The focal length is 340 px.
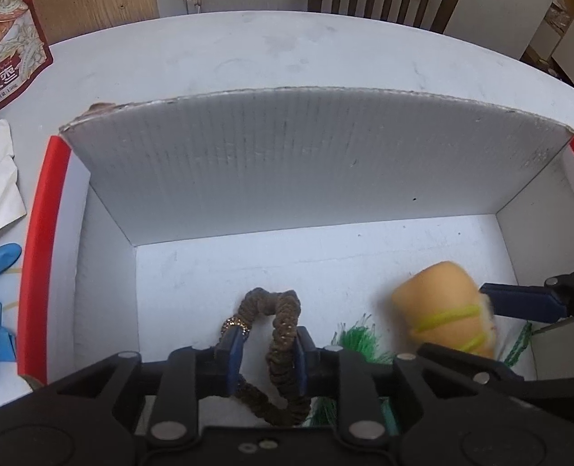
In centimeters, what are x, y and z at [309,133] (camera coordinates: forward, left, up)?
(14.5, -1.0, 4.4)

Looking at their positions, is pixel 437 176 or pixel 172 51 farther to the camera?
pixel 172 51

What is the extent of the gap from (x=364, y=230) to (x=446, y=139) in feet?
0.273

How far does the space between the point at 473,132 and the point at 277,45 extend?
0.228m

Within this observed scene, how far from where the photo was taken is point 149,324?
18.0 centimetres

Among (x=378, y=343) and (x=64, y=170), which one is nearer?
(x=64, y=170)

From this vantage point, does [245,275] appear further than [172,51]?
No

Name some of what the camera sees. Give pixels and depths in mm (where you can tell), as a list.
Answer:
- brown braided hair tie (277, 336)
- white red-edged box (299, 165): 162 mm
- toy (443, 313): 154 mm

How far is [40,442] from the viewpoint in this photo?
4.2cm

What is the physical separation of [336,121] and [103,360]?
0.420 feet

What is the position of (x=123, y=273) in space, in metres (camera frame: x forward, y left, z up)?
(0.169, 0.090, -0.021)

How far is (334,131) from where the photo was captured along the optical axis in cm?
14.5

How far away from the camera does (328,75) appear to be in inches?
11.31

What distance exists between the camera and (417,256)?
0.213 m

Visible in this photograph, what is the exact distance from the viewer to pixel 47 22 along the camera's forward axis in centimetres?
28.9

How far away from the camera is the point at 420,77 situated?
308 millimetres

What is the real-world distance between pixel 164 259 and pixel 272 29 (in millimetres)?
273

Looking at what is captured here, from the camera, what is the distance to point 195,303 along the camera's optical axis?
0.615ft
